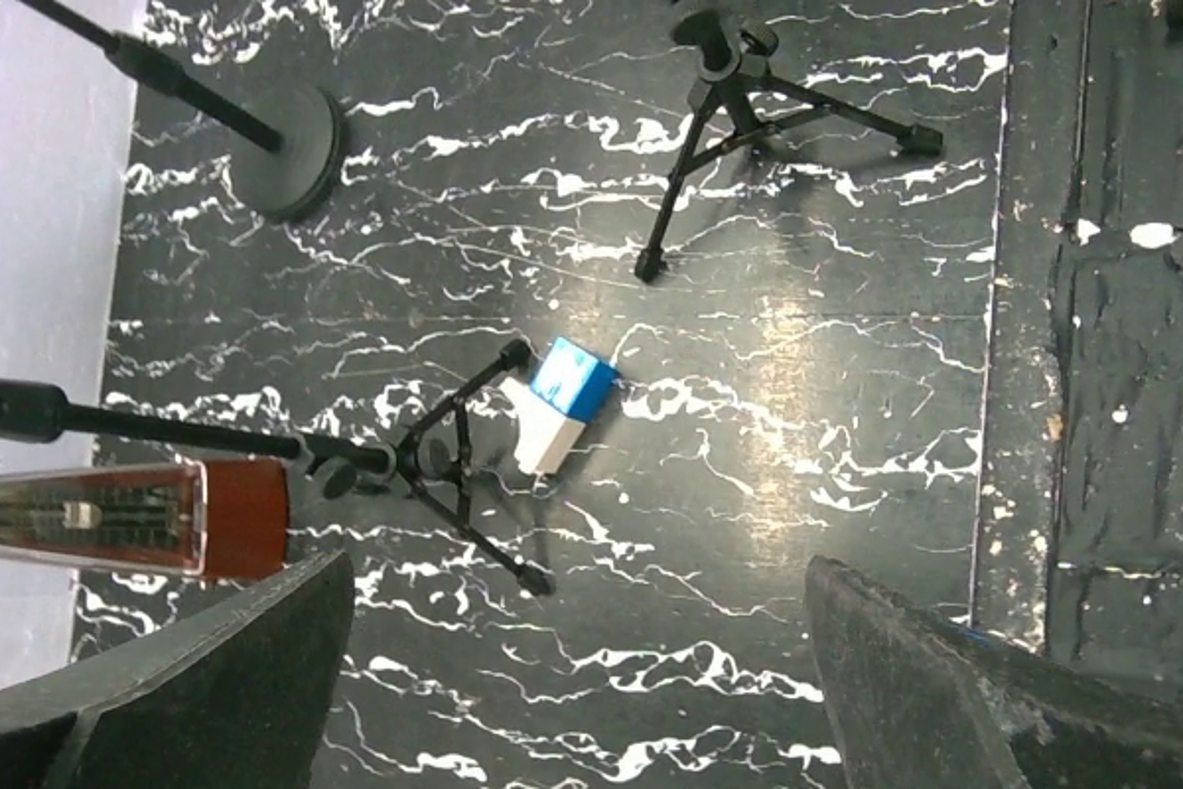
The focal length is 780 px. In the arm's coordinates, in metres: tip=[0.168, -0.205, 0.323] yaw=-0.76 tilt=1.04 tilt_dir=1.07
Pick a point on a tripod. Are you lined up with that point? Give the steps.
Tripod: pixel (734, 70)
Where the gripper would land, going straight down: (799, 570)
Error right in the picture ≈ -0.011 m
Error up in the picture ≈ 0.244 m
Picture right, in the arm's axes = (cos(yaw), sin(yaw)) = (cos(-0.76), sin(-0.76)) = (0.725, -0.689)
Picture up, in the arm's axes = (-sin(yaw), cos(yaw)) = (0.689, 0.725)
Move = error right · picture right + error up · picture up = -0.011 · (0.725, -0.689) + 0.244 · (0.689, 0.725) = (0.160, 0.184) m
Goal = tip + move = (0.168, -0.205) + (0.160, 0.184) = (0.328, -0.021) m
Distance to move = √(0.160² + 0.184²) = 0.244 m
Lined up (within 0.02 m)? 0.244 ≥ 0.02, so no
